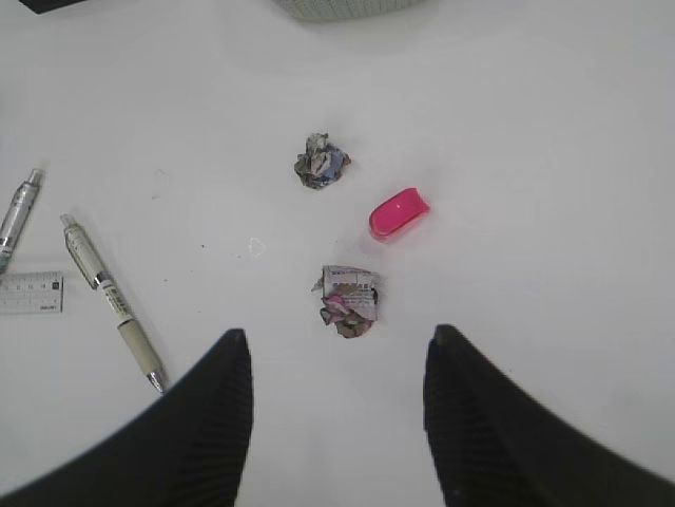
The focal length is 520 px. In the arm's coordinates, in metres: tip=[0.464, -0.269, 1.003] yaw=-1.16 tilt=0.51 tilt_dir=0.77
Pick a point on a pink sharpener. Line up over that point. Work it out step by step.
Pink sharpener: pixel (398, 211)
Spot straight below the gripper: (393, 287)
Gap right in the picture ~ 0.006 m
Gap up in the picture ~ 0.048 m
Picture right, in the arm's axes = (cos(yaw), sin(yaw)) = (cos(-1.16), sin(-1.16)) = (0.399, -0.917)
Picture up, in the arm's axes = (-sin(yaw), cos(yaw)) = (0.917, 0.399)
Move = gap right * picture right + gap up * picture up = 0.006 * (0.399, -0.917) + 0.048 * (0.917, 0.399) = (0.046, 0.014) m
New position = tip + move = (0.464, -0.269) + (0.046, 0.014) = (0.510, -0.255) m
Distance to move = sqrt(0.046**2 + 0.014**2) = 0.048 m
Lined up already (within 0.02 m)? 0.048 >= 0.02, so no
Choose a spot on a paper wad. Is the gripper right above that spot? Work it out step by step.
Paper wad: pixel (348, 299)
Spot straight below the gripper: (393, 287)
Gap right in the picture ~ -0.025 m
Gap up in the picture ~ -0.005 m
Picture right, in the arm's axes = (cos(yaw), sin(yaw)) = (cos(-1.16), sin(-1.16)) = (0.399, -0.917)
Picture up, in the arm's axes = (-sin(yaw), cos(yaw)) = (0.917, 0.399)
Move = gap right * picture right + gap up * picture up = -0.025 * (0.399, -0.917) + (-0.005) * (0.917, 0.399) = (-0.015, 0.021) m
New position = tip + move = (0.464, -0.269) + (-0.015, 0.021) = (0.449, -0.248) m
Distance to move = sqrt((-0.015)**2 + 0.021**2) = 0.026 m
Lined up (within 0.02 m)? 0.026 >= 0.02, so no
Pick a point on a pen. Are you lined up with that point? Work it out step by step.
Pen: pixel (111, 301)
Spot straight below the gripper: (393, 287)
Gap right in the picture ~ -0.195 m
Gap up in the picture ~ -0.009 m
Picture right, in the arm's axes = (cos(yaw), sin(yaw)) = (cos(-1.16), sin(-1.16)) = (0.399, -0.917)
Picture up, in the arm's axes = (-sin(yaw), cos(yaw)) = (0.917, 0.399)
Move = gap right * picture right + gap up * picture up = -0.195 * (0.399, -0.917) + (-0.009) * (0.917, 0.399) = (-0.086, 0.175) m
New position = tip + move = (0.464, -0.269) + (-0.086, 0.175) = (0.378, -0.094) m
Distance to move = sqrt((-0.086)**2 + 0.175**2) = 0.195 m
Lined up (within 0.02 m)? 0.195 >= 0.02, so no
